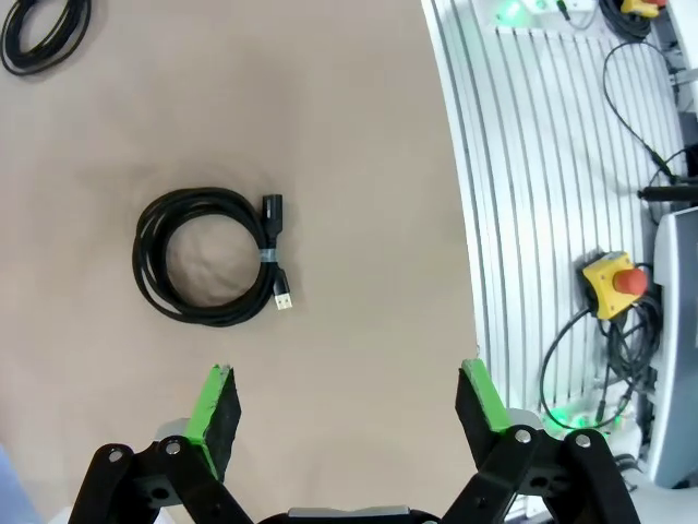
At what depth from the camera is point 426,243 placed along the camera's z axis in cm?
35.3

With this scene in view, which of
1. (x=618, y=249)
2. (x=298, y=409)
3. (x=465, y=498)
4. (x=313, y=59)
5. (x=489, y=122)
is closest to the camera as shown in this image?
(x=465, y=498)

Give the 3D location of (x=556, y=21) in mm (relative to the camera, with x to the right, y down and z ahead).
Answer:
(325, -387, 471)

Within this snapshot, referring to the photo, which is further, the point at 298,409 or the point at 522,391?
the point at 522,391

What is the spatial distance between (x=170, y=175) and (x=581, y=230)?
0.555 metres

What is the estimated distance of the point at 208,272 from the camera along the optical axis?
0.336m

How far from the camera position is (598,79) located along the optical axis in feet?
1.646

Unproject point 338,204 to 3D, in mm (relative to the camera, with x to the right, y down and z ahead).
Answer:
(-9, -56, 341)

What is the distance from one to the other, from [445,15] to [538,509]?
2.743 ft

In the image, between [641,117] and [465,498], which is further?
[641,117]

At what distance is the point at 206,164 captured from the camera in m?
0.324

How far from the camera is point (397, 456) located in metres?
0.380

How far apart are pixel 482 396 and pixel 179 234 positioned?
29.8cm

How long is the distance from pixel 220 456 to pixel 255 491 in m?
0.320

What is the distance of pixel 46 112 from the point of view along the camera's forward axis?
11.63 inches

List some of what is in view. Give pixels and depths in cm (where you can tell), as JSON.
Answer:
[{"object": "coiled cable", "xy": [146, 262]}, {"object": "table", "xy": [350, 164], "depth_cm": 33.7}]

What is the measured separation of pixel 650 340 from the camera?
1.815 ft

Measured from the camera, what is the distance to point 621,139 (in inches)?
20.47
